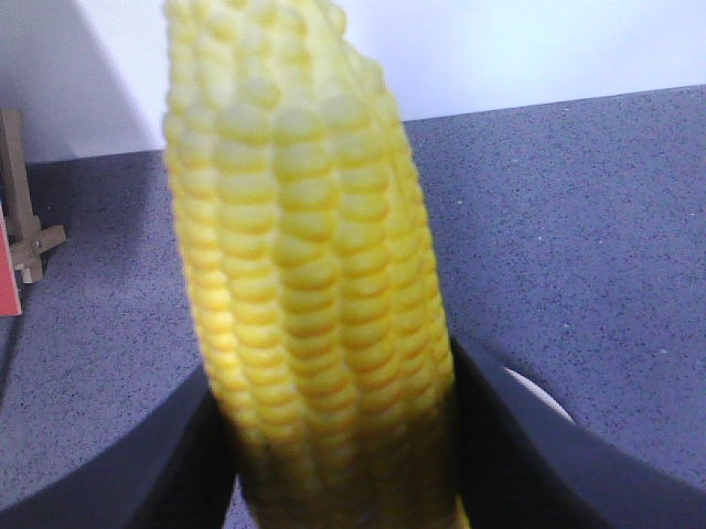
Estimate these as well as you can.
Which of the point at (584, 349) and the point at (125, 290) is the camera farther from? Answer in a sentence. Of the two, the point at (584, 349) and the point at (125, 290), the farther is the point at (125, 290).
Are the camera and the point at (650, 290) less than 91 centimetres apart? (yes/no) Yes
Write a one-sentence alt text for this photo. A yellow ear of corn is held up close to the camera above a dark speckled surface.
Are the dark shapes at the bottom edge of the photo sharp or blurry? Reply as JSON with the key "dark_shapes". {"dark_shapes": "blurry"}
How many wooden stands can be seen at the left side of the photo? There is one wooden stand at the left side.
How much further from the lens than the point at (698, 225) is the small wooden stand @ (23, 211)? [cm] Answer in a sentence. The range offset of the small wooden stand @ (23, 211) beyond the point at (698, 225) is 8.1 centimetres.
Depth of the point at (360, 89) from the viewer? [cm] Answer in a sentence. The distance from the camera to the point at (360, 89) comes out to 8.1 centimetres.
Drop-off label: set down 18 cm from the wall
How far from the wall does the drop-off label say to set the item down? 18 cm
